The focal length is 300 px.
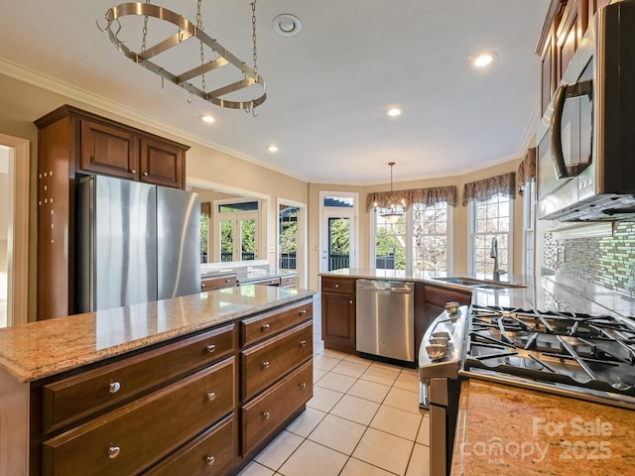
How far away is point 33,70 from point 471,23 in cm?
331

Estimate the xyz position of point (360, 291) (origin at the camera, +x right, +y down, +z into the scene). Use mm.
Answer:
(451, 554, 3125)

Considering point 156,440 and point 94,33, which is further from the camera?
point 94,33

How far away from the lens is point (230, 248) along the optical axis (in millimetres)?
6383

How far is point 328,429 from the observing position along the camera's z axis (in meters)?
1.99

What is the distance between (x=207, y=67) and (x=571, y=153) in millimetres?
1447

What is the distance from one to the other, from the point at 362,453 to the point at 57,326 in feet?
5.62

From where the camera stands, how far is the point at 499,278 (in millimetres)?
2783

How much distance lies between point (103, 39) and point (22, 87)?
993 millimetres

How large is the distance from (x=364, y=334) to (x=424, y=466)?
1476 mm

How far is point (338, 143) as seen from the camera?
4203mm

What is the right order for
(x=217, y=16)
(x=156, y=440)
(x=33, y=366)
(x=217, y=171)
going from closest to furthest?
(x=33, y=366)
(x=156, y=440)
(x=217, y=16)
(x=217, y=171)

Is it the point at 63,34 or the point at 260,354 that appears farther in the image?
the point at 63,34

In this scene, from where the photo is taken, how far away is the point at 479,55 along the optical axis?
87.7 inches

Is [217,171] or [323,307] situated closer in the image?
[323,307]

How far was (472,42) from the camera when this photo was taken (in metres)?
2.08

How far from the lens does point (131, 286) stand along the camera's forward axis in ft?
7.88

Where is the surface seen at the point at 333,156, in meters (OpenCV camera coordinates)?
(0.26, -1.32, 4.82)

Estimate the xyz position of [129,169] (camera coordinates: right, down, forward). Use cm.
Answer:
(-165, -60, 262)

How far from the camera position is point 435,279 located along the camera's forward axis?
9.42 feet

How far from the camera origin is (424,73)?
8.10 ft

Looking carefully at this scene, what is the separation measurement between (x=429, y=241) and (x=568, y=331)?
5.41 m

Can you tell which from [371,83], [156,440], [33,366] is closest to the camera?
[33,366]
